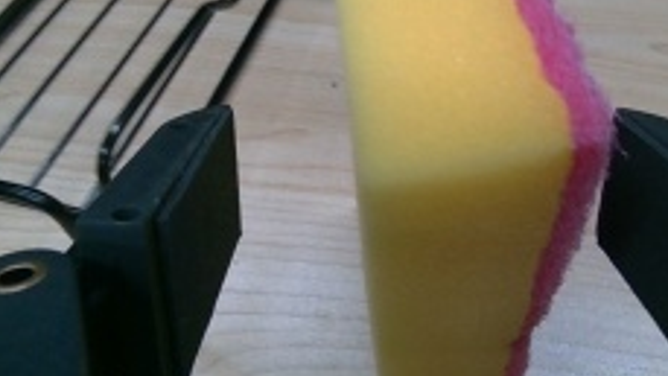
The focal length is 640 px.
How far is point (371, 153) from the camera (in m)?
0.072
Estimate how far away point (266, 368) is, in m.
0.166
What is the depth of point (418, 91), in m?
0.076
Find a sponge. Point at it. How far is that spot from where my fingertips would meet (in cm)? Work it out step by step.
Where the fingertips would meet: pixel (419, 167), depth ≈ 11.2 cm
Sponge: pixel (479, 109), depth ≈ 7.3 cm
Forward = object depth − fingertip depth = 7.3 − 11.2 = -3.9 cm
Right of the fingertips ≈ 0.4 cm
Down from the fingertips ≈ -0.9 cm
Total distance = √(forward² + right² + down²) = √((-3.9)² + 0.4² + (-0.9)²) = 4.0 cm
